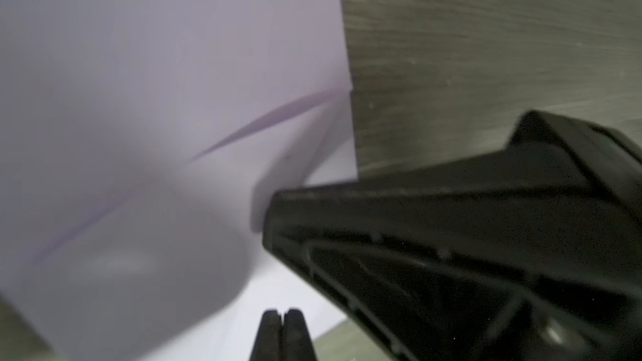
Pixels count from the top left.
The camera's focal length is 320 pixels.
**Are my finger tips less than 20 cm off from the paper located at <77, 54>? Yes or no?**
yes

